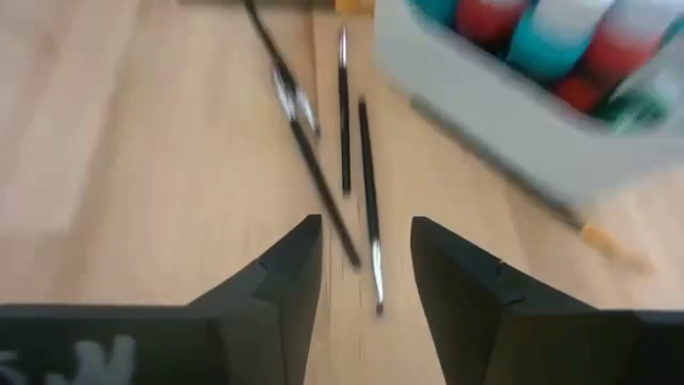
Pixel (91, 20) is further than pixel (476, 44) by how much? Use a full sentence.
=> The difference in camera distance, pixel (91, 20) minus pixel (476, 44), is 8.1 cm.
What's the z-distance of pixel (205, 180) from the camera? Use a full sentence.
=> From the lens, pixel (205, 180) is about 20.6 cm away.
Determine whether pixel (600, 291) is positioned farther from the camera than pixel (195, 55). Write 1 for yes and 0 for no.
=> 0
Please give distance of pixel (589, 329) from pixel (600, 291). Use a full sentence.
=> distance from pixel (589, 329) to pixel (600, 291) is roughly 18.9 cm
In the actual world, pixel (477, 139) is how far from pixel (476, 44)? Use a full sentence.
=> The actual distance between pixel (477, 139) and pixel (476, 44) is close to 5.9 cm.
